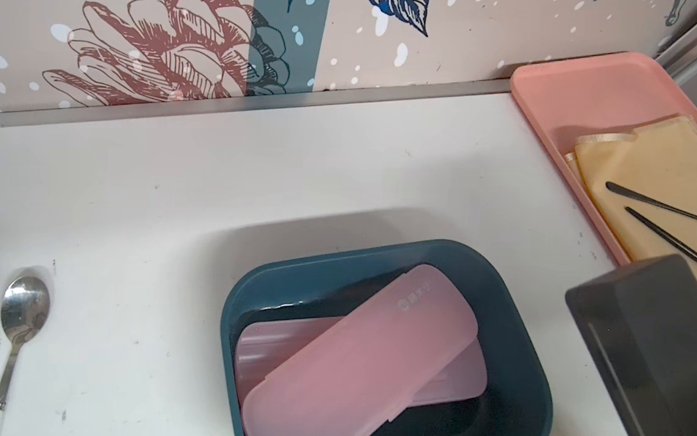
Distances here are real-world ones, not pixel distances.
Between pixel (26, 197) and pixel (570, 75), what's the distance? 708 mm
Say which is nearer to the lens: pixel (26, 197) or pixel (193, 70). Pixel (26, 197)
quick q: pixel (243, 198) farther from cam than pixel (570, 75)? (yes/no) No
